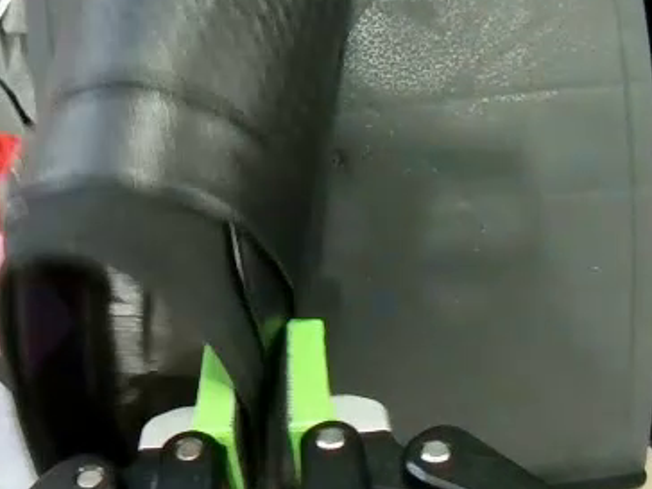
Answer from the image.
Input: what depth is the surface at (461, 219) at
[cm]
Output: Its depth is about 21.0 cm.
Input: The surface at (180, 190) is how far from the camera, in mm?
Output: Its depth is about 133 mm.
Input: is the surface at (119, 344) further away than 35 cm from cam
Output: no
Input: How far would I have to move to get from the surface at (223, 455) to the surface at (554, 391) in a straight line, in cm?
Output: I'd say 14.7 cm.
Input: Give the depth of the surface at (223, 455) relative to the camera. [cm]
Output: I'd say 10.7 cm.
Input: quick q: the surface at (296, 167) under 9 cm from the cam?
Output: no
